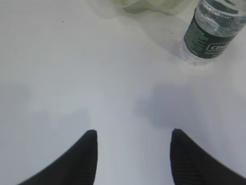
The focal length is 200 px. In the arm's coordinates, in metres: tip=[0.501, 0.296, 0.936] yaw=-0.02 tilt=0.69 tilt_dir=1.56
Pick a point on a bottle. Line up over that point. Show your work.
Bottle: at (215, 33)
Spot straight below the gripper: (132, 151)
Error right in the picture: about 0.095 m
Error up in the picture: about 0.131 m
Picture right, in the arm's axes = (cos(yaw), sin(yaw)) = (cos(-0.02), sin(-0.02)) = (1.000, -0.020)
Picture up, in the arm's axes = (-sin(yaw), cos(yaw)) = (0.020, 1.000)
Move = error right * picture right + error up * picture up = 0.095 * (1.000, -0.020) + 0.131 * (0.020, 1.000) = (0.098, 0.129) m
Target = tip + move = (0.501, 0.296) + (0.098, 0.129) = (0.599, 0.425) m
Distance to move = sqrt(0.098^2 + 0.129^2) = 0.162 m
Lined up already (within 0.02 m)? 0.162 >= 0.02, so no
